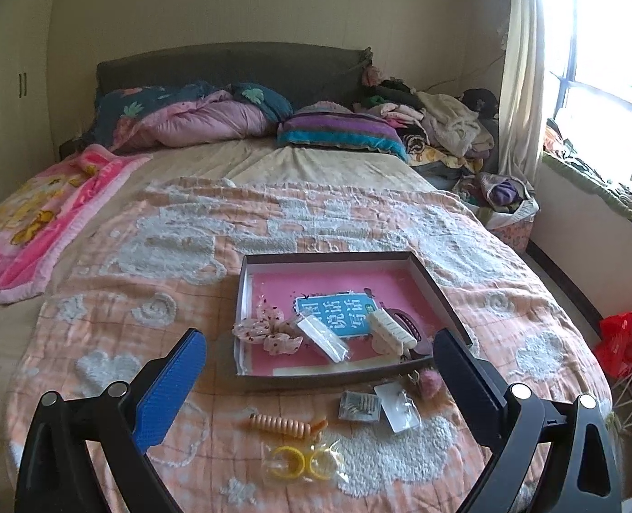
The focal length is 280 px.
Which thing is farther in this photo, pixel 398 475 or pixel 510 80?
pixel 510 80

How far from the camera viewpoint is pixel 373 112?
1583mm

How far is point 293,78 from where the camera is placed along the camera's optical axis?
1.717 m

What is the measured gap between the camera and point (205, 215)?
60.4 centimetres

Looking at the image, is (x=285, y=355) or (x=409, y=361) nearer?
(x=409, y=361)

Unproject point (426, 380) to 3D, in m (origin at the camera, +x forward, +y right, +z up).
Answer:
(0.289, 0.130, -0.146)

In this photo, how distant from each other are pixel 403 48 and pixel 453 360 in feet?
8.266

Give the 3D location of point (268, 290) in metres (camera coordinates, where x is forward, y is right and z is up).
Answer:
(0.437, -0.075, -0.053)

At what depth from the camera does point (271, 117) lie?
1228 mm

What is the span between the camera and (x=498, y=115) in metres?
1.545

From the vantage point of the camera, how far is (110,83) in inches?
54.97

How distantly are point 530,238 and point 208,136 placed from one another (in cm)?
206.5

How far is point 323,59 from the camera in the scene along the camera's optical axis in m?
1.697

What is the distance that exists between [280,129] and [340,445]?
122.5cm

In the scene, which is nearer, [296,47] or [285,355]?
[285,355]

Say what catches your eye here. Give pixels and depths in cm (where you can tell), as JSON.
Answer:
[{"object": "clear packet", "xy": [324, 340]}, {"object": "pink pompom", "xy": [430, 382], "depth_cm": 28.7}, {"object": "spotted scrunchie", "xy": [268, 334], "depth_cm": 33.3}, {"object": "quilt", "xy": [105, 330], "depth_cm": 31.8}, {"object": "bed", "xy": [273, 202], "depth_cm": 68.2}, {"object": "shallow box", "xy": [428, 283], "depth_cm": 44.4}]

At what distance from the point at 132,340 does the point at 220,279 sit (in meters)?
0.178

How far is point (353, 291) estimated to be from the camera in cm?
45.0
